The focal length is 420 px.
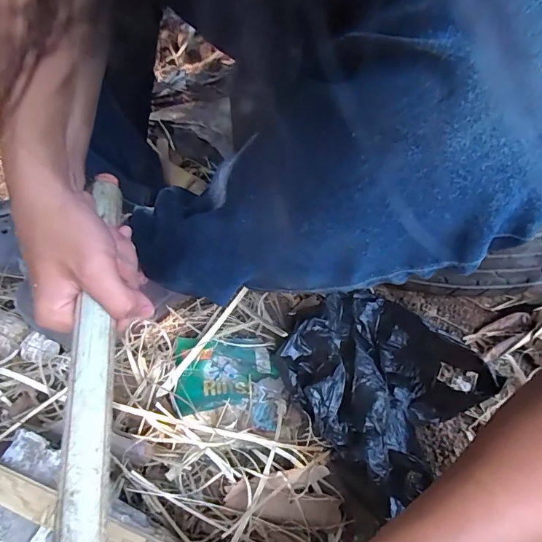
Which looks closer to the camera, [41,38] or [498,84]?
[498,84]

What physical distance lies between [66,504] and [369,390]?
0.261 meters

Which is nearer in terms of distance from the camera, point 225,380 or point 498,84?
point 498,84

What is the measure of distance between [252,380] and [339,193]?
28.7 centimetres

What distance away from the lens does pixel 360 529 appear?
346 millimetres

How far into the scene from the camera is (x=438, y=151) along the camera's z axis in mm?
173

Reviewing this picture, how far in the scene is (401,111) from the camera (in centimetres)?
17.6

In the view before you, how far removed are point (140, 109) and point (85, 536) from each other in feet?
1.750

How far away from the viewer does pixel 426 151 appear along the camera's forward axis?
0.574 ft

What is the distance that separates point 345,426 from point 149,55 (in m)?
0.525

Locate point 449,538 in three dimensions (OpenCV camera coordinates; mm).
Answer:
(101, 152, 230)

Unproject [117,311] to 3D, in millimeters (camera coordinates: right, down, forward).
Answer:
(-94, 26, 254)

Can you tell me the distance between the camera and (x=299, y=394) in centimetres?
39.7

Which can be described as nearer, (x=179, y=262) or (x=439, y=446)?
(x=179, y=262)

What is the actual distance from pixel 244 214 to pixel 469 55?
5.33 inches

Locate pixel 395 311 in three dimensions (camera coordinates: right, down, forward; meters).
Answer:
(0.129, 0.044, 0.448)

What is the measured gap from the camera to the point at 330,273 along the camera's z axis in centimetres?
24.8

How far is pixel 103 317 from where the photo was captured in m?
0.253

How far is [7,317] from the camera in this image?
1.483 ft

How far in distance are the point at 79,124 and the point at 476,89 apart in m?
0.255

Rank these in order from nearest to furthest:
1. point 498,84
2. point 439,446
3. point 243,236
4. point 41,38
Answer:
point 498,84
point 243,236
point 41,38
point 439,446

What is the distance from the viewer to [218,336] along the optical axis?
474 millimetres

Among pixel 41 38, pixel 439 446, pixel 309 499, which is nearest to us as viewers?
pixel 41 38
